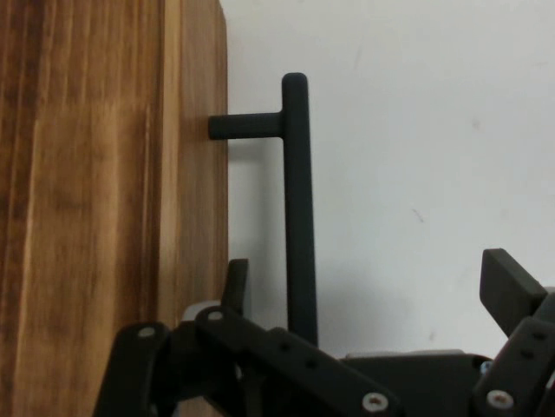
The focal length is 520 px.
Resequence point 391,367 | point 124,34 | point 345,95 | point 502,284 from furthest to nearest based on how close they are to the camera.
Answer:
1. point 345,95
2. point 124,34
3. point 502,284
4. point 391,367

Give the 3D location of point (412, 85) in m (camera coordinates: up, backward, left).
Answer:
(0.077, -0.331, -0.084)

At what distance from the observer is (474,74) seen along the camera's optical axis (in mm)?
329

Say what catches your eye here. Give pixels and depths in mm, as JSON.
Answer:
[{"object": "handle", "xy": [297, 200], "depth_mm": 264}]

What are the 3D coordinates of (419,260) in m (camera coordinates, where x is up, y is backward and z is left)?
(-0.030, -0.305, -0.082)

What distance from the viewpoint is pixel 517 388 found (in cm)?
9.5

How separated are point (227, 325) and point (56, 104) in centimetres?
13.8

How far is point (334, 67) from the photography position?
0.339 meters

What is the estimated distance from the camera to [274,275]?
1.029 feet

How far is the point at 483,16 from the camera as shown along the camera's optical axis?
33.4 centimetres

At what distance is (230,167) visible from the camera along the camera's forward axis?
334 millimetres

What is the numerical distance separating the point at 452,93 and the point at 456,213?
0.076 meters

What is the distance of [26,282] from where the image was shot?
198mm

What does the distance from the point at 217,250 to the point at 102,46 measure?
11.9cm

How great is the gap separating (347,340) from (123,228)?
0.507 ft

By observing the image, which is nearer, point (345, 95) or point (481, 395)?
point (481, 395)

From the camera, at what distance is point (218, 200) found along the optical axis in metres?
0.301

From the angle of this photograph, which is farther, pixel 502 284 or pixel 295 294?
pixel 295 294
